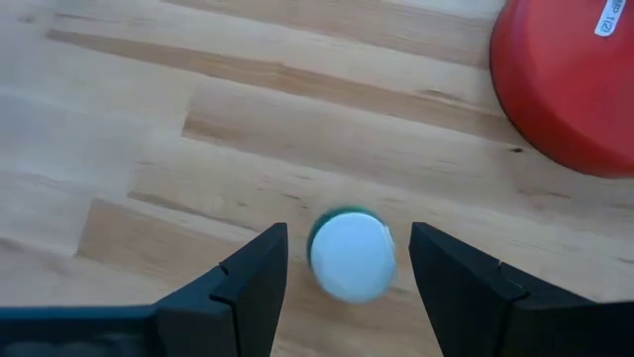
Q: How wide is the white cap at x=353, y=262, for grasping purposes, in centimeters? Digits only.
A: 2.6
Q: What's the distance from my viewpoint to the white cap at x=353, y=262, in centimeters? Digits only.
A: 9.8
